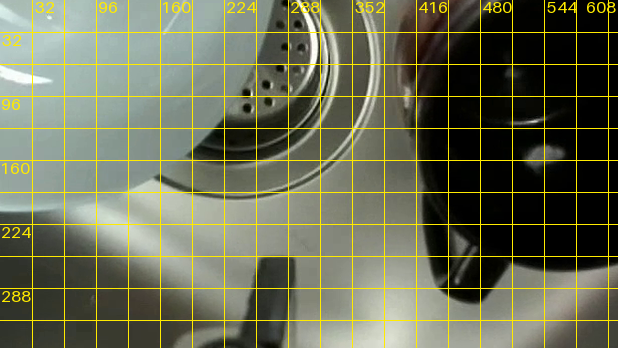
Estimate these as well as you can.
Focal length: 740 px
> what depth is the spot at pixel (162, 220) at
approx. 33.2 centimetres
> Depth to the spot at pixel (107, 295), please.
approx. 33.5 centimetres
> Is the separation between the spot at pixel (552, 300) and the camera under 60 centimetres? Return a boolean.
true
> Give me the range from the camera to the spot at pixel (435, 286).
approx. 33.5 centimetres
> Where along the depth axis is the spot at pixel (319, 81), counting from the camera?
approx. 30.5 centimetres
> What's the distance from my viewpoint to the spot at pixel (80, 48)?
approx. 29.7 centimetres
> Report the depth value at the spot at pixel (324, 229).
approx. 33.0 centimetres
